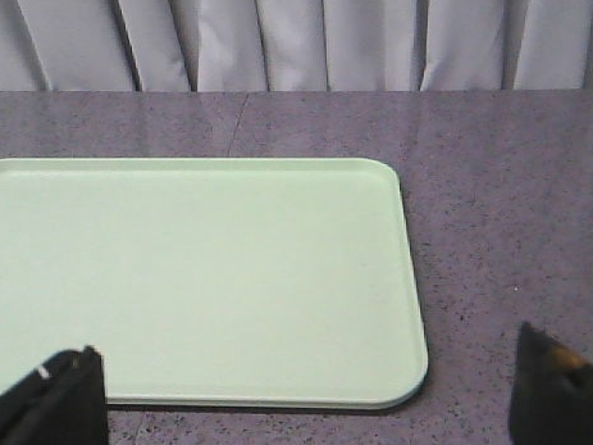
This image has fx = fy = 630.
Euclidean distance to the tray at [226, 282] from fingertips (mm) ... 325
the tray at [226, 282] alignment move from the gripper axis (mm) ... 51 to the left; 125 down
